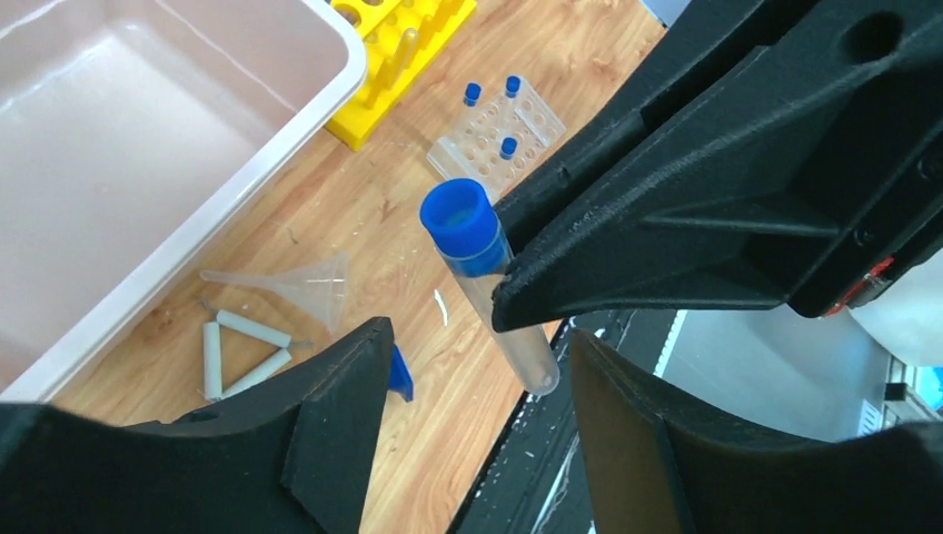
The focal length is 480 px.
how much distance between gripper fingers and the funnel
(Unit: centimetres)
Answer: 27.9
